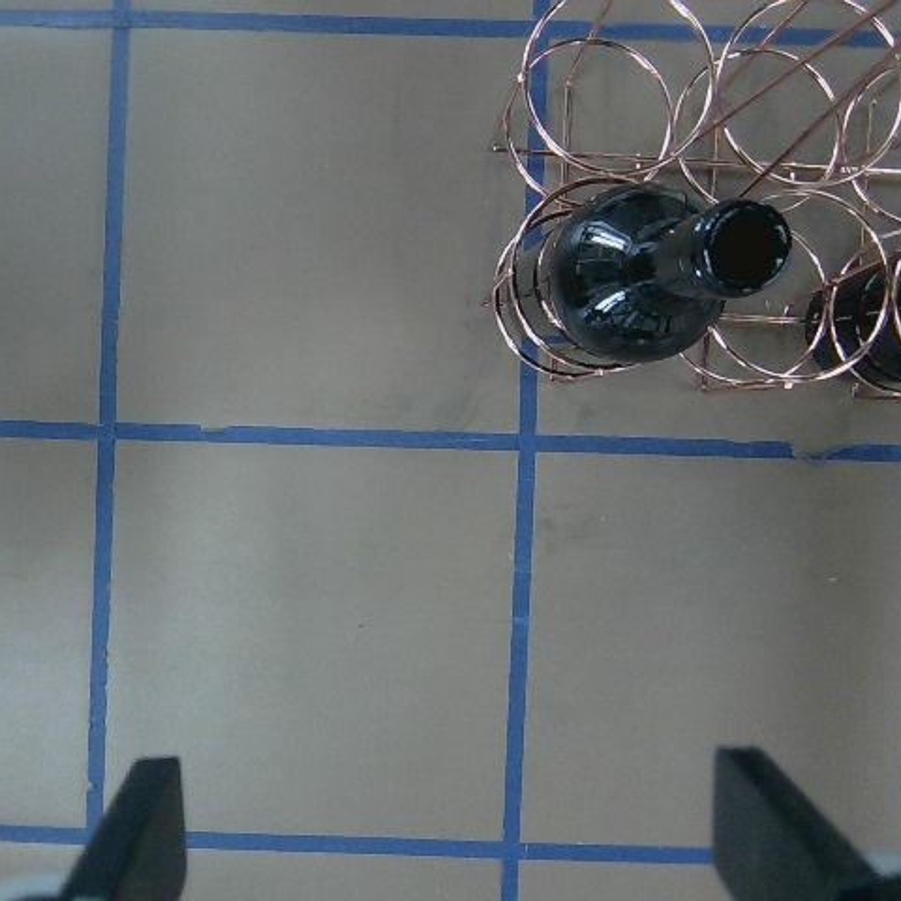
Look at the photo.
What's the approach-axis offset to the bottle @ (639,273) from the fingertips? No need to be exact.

~170 mm

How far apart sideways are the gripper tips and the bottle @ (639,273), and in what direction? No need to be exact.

right: 83 mm

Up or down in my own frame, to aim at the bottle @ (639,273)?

up

